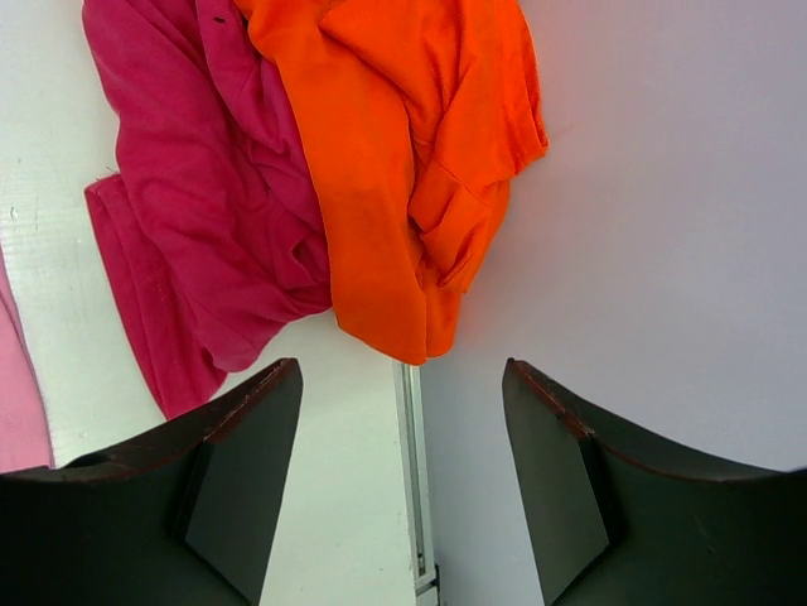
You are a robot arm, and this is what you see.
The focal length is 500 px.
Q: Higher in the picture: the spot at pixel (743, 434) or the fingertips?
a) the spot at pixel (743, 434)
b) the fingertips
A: b)
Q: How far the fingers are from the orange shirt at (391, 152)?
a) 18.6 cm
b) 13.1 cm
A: a)
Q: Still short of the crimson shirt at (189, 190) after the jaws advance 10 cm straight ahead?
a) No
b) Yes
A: b)
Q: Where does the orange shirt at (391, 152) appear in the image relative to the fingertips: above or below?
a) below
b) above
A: b)
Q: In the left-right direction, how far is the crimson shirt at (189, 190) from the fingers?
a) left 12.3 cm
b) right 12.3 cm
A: a)
